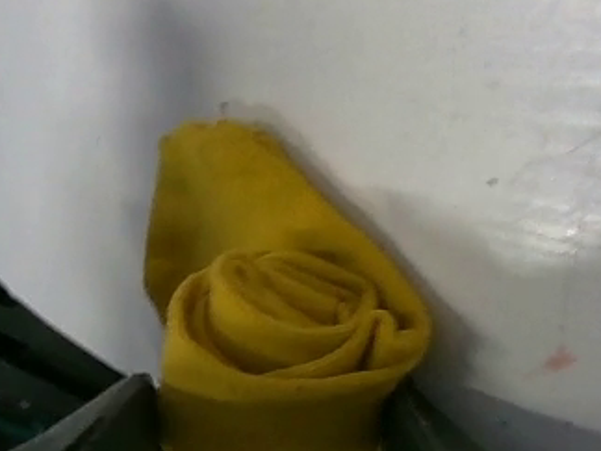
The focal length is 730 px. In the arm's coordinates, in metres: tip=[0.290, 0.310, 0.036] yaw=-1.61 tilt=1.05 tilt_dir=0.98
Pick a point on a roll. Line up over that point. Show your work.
Roll: at (281, 355)
Spot straight below the gripper: (265, 396)
Offset right in the picture ≈ 0.009 m
Offset up in the picture ≈ 0.014 m
Picture right, in the arm's axes = (cos(yaw), sin(yaw)) = (cos(-1.61), sin(-1.61)) = (-0.039, -0.999)
Picture up, in the arm's axes = (-sin(yaw), cos(yaw)) = (0.999, -0.039)
Move = offset right * picture right + offset up * picture up = 0.009 * (-0.039, -0.999) + 0.014 * (0.999, -0.039) = (0.014, -0.010) m
Goal = tip + move = (0.290, 0.310) + (0.014, -0.010) = (0.304, 0.300) m
Length of the move = sqrt(0.014^2 + (-0.010)^2) = 0.017 m
Already lined up (within 0.02 m)? 0.017 < 0.02, so yes
